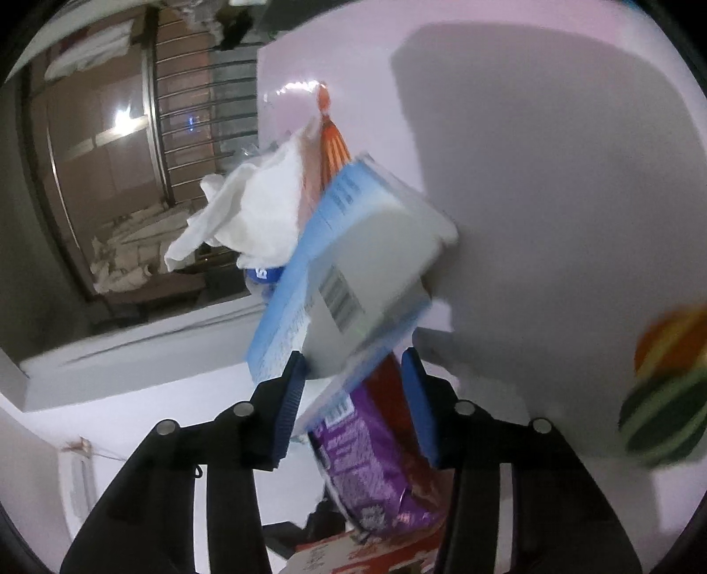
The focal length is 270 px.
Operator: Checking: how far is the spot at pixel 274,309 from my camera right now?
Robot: Close to 16.1 cm.
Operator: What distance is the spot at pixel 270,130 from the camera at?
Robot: About 26.7 cm from the camera.
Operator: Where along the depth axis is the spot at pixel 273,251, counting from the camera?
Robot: It's about 18.5 cm away.
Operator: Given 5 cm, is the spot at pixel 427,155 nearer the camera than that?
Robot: no
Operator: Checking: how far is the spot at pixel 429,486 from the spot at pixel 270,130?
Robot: Just about 34.7 cm.
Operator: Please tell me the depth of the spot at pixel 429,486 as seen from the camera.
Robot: 9.6 cm from the camera.
